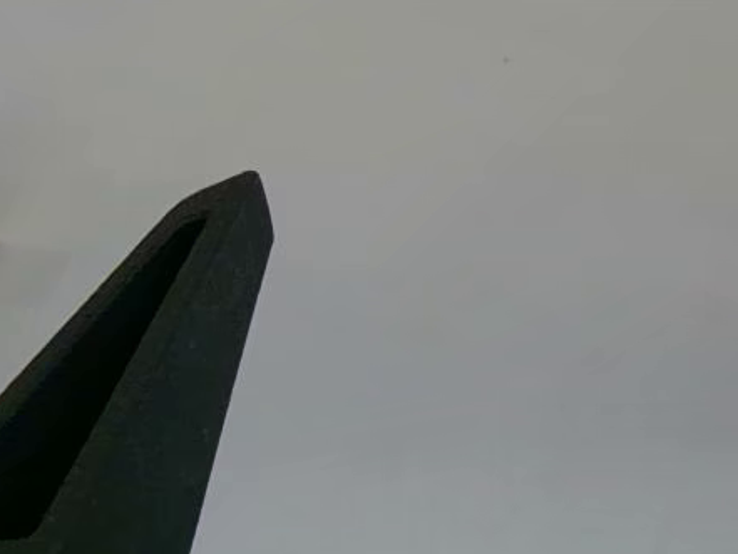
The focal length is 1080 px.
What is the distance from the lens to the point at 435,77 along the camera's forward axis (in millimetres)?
512

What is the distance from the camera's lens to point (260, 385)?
0.372 m

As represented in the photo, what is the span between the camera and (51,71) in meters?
0.550

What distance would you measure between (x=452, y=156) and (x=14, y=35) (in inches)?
9.87

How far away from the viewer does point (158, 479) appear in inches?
3.80

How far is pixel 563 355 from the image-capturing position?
14.37 inches

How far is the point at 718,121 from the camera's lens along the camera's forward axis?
1.515 feet

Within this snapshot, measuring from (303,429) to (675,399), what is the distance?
12.0cm

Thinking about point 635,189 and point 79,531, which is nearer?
point 79,531

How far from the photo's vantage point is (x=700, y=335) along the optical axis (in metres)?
0.363

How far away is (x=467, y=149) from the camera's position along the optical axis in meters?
0.463

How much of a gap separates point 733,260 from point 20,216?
11.03 inches

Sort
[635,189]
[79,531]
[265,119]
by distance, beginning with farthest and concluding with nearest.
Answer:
1. [265,119]
2. [635,189]
3. [79,531]

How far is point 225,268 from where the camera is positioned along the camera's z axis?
115mm

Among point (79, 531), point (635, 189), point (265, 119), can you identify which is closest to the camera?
point (79, 531)

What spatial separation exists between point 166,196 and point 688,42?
0.844 ft

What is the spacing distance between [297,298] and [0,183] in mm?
154

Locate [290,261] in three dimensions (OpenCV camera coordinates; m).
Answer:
(-0.027, -0.006, 0.420)

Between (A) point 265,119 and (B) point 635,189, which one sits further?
(A) point 265,119

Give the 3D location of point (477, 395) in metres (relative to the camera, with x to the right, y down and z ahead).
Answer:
(0.037, 0.039, 0.355)

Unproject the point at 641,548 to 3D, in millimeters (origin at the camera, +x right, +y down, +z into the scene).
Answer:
(79, 78, 303)

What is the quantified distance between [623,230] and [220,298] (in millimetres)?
318
